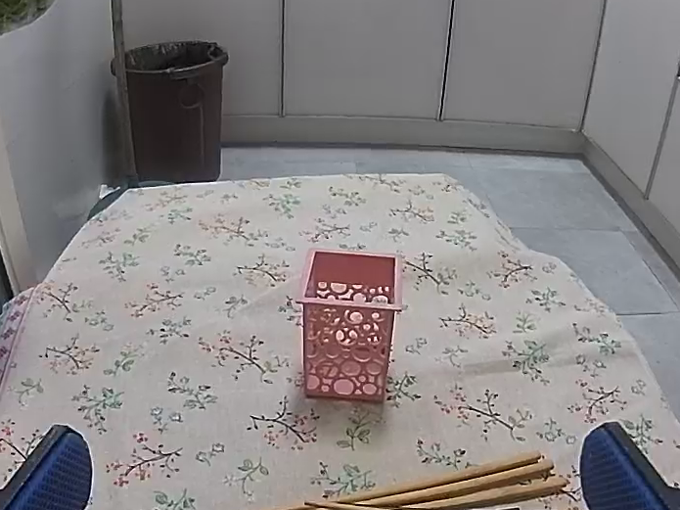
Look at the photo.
Q: Would it be wrong to say the part of the floral cloth at (157, 342) is in the right half of the picture?
A: yes
Q: A puck slides from the dark bin at (173, 81) horizontally toward the left border of the image. Will it go over the image's central vertical line?
A: no
